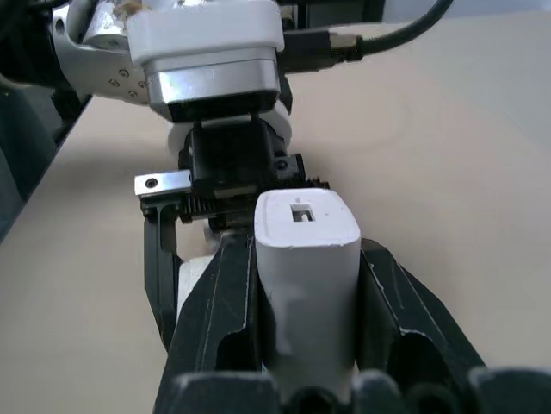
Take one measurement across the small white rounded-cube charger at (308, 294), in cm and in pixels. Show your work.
True size: about 1.8 cm
Edges: (266, 294), (355, 294)
Size in the image = 355 - 266 = 89 px
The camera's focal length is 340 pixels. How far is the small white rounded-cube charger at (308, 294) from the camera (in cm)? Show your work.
Depth = focal length * true size / size in the image = 340 * 1.8 / 89 = 6.9 cm
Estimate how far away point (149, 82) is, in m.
0.10
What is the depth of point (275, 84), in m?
0.11
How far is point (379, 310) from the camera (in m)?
0.06
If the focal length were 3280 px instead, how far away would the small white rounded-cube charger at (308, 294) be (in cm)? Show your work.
Depth = focal length * true size / size in the image = 3280 * 1.8 / 89 = 66.3 cm
